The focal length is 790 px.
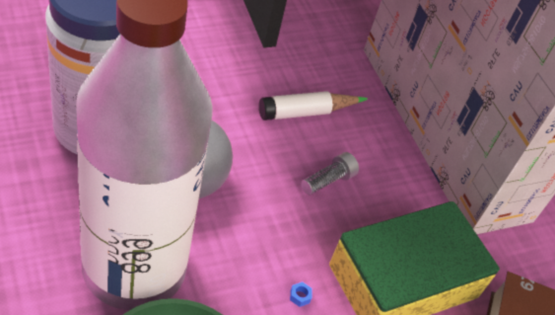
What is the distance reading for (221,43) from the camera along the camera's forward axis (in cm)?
63.8

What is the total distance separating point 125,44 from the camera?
13.48 inches

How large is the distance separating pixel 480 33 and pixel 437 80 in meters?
0.062

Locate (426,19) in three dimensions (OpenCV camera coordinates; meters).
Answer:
(0.105, -0.098, 0.567)

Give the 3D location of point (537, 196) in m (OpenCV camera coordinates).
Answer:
(0.177, 0.026, 0.543)

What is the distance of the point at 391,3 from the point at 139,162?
310mm

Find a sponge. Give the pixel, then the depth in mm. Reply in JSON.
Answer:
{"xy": [411, 267], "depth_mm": 486}

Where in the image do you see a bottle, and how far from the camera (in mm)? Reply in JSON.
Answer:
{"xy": [141, 151], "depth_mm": 361}

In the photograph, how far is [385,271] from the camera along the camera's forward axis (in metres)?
0.480

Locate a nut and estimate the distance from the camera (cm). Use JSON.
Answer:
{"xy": [304, 289], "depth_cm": 50.1}

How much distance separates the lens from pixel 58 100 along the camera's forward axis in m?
0.504

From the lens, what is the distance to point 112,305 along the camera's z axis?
471mm

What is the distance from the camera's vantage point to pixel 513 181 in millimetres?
513

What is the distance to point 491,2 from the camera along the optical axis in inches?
19.53

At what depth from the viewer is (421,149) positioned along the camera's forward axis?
0.599 metres
